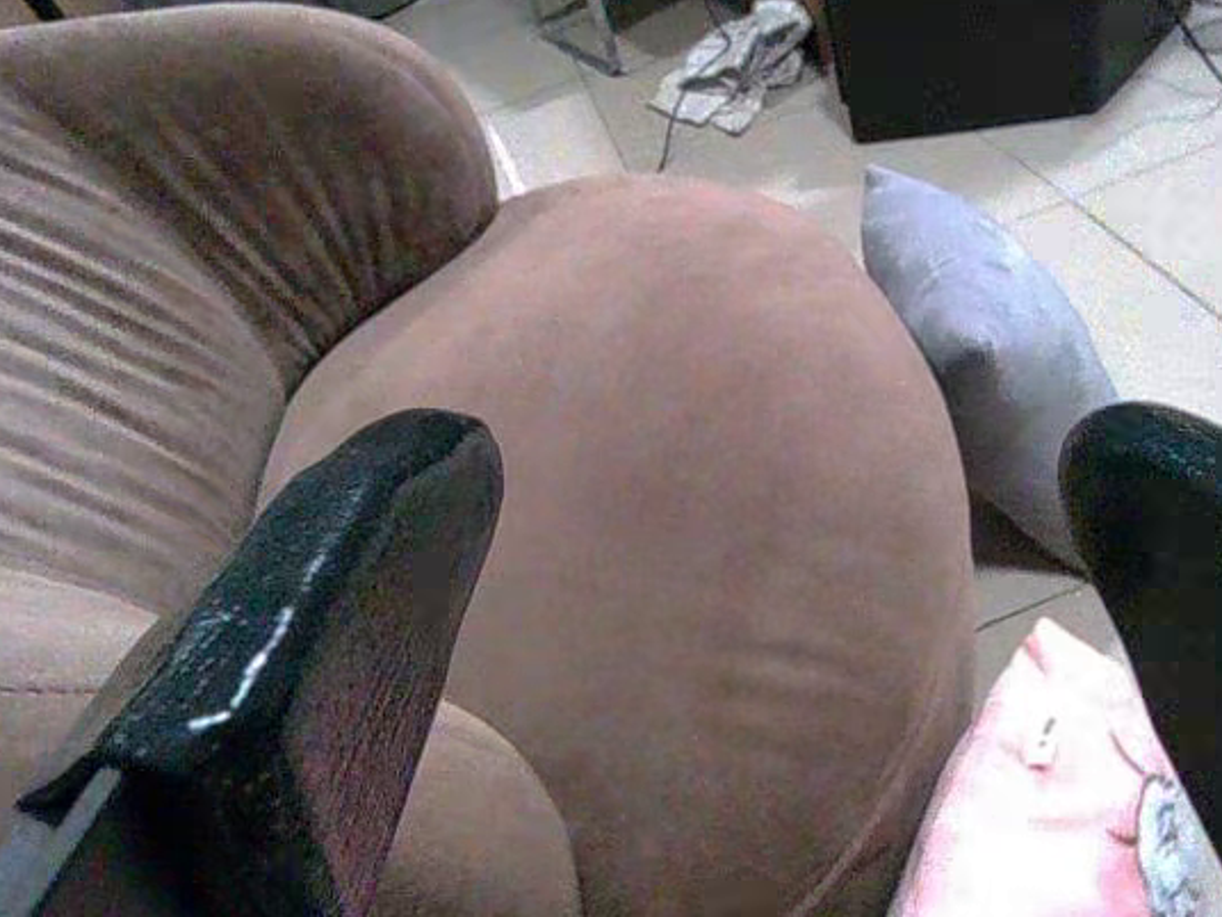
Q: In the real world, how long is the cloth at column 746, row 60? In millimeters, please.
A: 295
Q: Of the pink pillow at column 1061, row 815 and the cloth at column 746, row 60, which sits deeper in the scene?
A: cloth
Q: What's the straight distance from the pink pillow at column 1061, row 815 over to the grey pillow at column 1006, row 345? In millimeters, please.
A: 328
